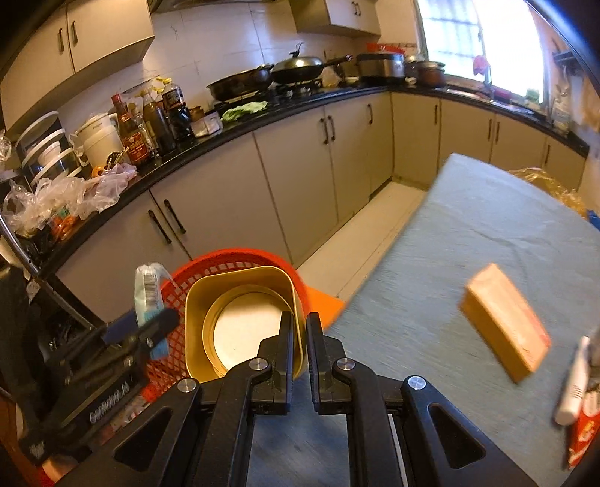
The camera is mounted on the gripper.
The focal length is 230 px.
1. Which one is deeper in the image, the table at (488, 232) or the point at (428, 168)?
It would be the point at (428, 168).
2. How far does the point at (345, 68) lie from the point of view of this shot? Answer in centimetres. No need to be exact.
129 centimetres from the camera.
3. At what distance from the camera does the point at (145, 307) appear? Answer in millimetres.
The depth is 141 millimetres.
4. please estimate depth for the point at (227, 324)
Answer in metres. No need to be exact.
I'd say 0.12 metres.
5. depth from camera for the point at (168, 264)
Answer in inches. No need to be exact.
It's about 26 inches away.
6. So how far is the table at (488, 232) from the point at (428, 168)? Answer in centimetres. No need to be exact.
145 centimetres
